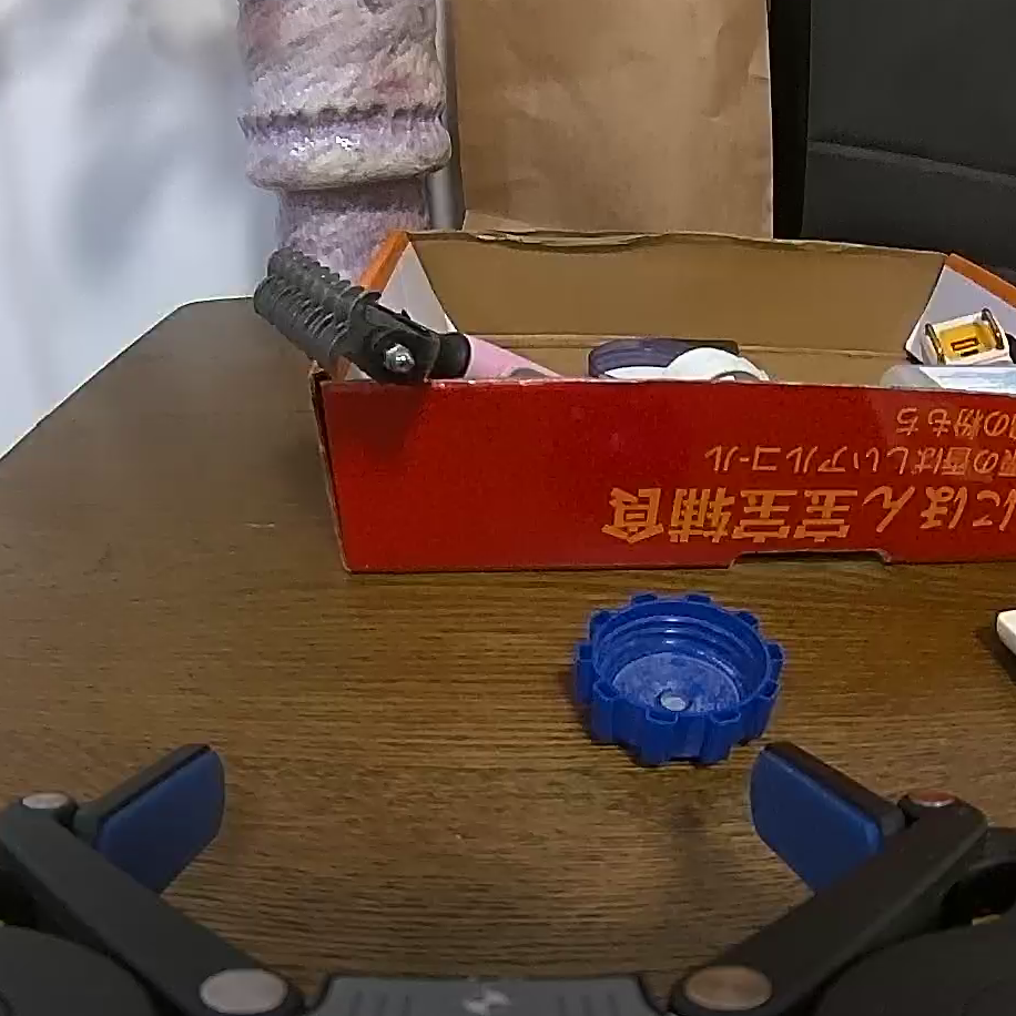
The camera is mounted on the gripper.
> Would the blue cap at (678, 678) be in the half of this photo touching the neighbouring image if the neighbour went on the left?
no
> To lose sight of the blue cap at (678, 678) as quickly as possible by panning, which way should the camera go, left or right?
left
